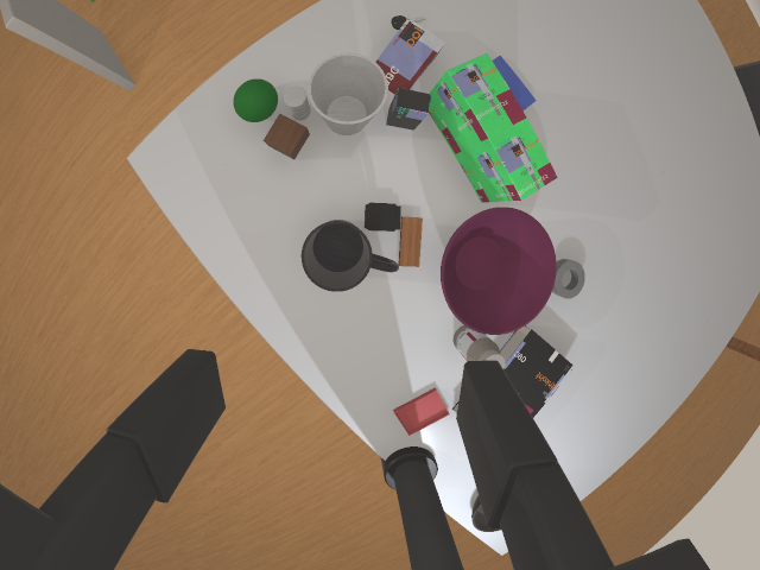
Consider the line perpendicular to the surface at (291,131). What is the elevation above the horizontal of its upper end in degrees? 90°
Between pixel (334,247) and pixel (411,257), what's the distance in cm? 10 centimeters
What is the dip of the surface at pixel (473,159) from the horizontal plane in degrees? 90°
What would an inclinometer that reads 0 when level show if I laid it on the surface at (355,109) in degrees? 0°
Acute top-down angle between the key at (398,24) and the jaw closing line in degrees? 18°
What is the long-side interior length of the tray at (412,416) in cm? 7 centimeters
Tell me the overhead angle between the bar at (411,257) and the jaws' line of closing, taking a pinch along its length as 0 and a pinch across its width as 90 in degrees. 88°
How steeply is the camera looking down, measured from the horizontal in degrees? 77°
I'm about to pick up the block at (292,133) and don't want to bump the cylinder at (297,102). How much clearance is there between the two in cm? 1 centimeter
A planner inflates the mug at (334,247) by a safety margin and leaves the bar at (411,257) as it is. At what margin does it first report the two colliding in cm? 3 centimeters
